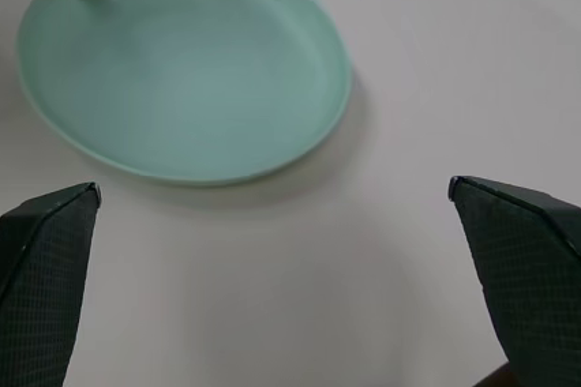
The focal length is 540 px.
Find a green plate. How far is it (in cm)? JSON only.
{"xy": [197, 72], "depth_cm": 33.8}
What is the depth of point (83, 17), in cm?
34.3
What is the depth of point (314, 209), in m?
0.281
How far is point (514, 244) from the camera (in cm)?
8.3
